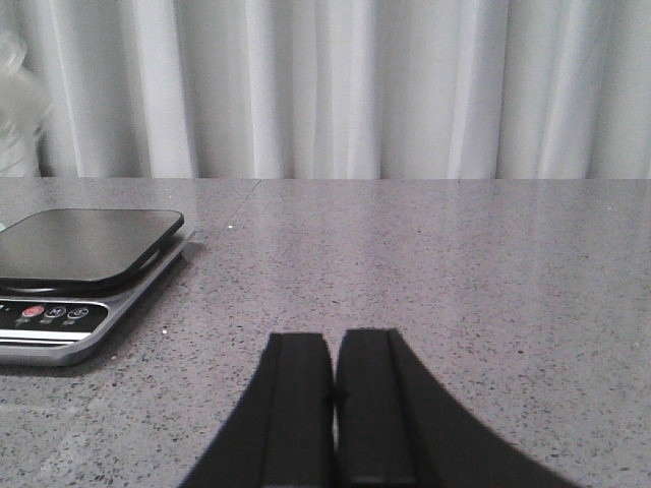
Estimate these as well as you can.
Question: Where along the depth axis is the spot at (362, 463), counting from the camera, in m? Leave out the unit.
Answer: 0.071

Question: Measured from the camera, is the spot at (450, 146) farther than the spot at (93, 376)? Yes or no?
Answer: yes

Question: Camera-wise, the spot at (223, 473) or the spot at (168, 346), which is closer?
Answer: spot at (223, 473)

